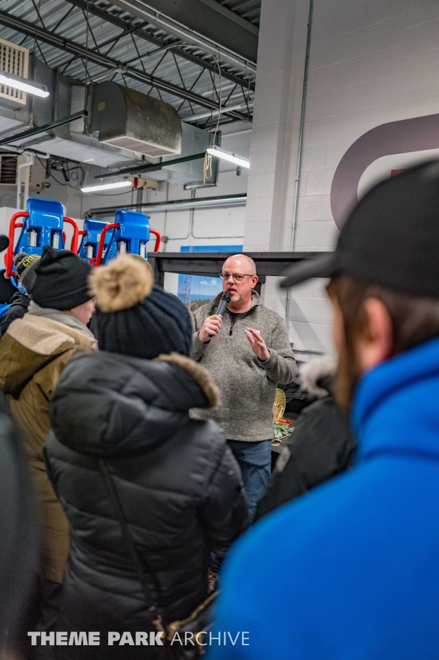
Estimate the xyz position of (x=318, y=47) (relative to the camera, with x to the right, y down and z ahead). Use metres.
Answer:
(0.89, -2.54, 4.18)

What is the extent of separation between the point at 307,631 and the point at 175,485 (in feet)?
2.29

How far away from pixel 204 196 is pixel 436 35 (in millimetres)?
7414

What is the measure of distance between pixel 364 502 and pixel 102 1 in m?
7.20

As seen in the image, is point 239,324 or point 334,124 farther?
point 334,124

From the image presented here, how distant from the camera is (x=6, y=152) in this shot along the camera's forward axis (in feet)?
36.6

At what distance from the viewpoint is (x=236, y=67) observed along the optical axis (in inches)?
249

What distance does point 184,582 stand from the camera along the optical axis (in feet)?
3.76

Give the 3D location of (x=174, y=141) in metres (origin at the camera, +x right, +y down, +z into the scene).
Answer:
(-0.61, -2.56, 6.32)

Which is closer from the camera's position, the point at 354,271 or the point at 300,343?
the point at 354,271

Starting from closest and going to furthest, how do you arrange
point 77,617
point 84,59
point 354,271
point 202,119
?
1. point 354,271
2. point 77,617
3. point 84,59
4. point 202,119

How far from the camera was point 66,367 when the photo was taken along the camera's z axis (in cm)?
111

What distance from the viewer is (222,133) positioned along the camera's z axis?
962 cm

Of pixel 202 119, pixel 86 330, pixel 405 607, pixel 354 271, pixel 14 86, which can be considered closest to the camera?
pixel 405 607

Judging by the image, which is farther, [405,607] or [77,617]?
[77,617]

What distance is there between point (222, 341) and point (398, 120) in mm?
2580

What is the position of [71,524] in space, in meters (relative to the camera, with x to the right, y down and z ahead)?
(-0.38, 0.50, 1.19)

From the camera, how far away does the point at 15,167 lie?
10.1m

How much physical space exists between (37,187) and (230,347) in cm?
1065

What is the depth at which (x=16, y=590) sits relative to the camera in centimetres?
95

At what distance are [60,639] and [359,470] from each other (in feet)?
3.93

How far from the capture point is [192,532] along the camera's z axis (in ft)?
3.70

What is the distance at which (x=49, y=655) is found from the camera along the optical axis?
4.13 feet
